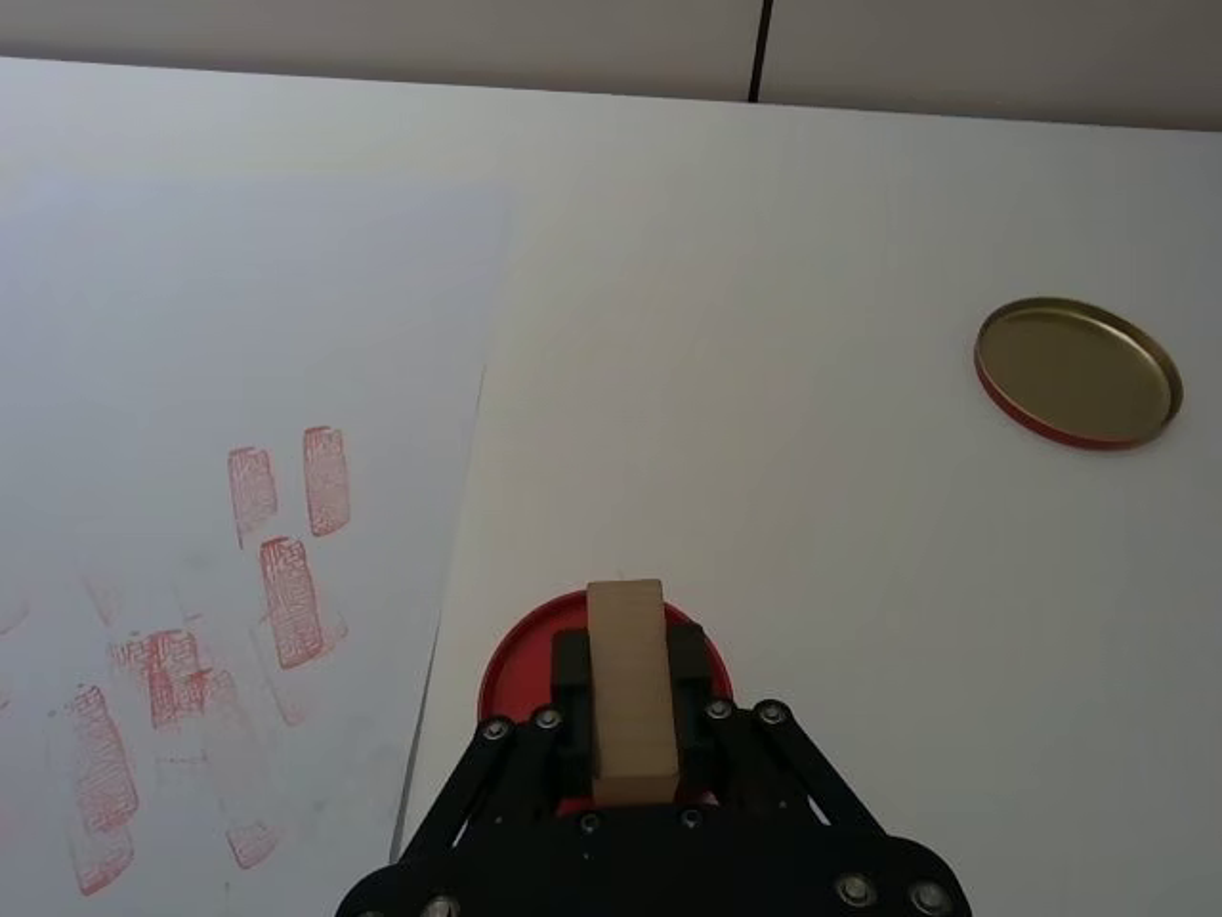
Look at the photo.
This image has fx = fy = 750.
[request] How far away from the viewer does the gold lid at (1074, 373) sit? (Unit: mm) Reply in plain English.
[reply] The estimated depth of the gold lid at (1074, 373) from the camera is 247 mm.
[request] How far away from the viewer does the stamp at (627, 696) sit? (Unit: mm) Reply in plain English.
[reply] The estimated depth of the stamp at (627, 696) from the camera is 159 mm.
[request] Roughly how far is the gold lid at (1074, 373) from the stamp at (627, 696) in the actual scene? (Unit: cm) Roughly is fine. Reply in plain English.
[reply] The straight-line distance between the gold lid at (1074, 373) and the stamp at (627, 696) is 19 cm.
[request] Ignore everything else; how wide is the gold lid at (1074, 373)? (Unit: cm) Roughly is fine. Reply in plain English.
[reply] Side to side, the width of the gold lid at (1074, 373) is about 7 cm.
